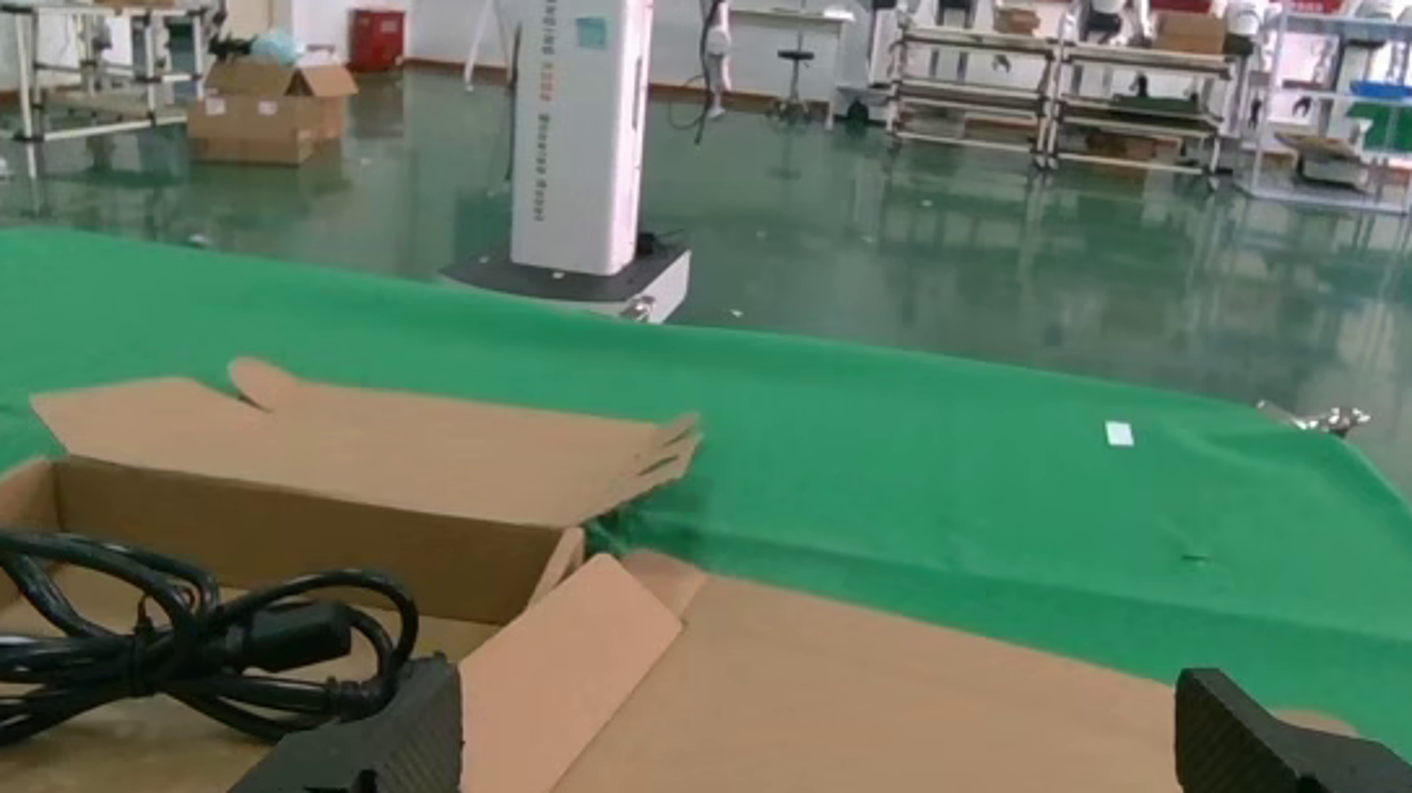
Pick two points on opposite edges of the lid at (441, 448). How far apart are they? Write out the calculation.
True size ≈ 32.2 cm
Opposite edges: (38, 396), (674, 479)
Apparent size = √((674 - 38)² + (479 - 396)²) = 641 px
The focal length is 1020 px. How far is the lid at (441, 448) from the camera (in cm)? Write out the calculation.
Depth = focal length · true size / apparent size = 1020 · 32.2 / 641 = 51.2 cm
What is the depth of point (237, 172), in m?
4.527
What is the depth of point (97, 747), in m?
0.358
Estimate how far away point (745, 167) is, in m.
5.366
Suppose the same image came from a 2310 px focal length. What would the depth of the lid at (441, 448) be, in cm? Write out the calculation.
Depth = focal length · true size / apparent size = 2310 · 32.2 / 641 = 116.0 cm
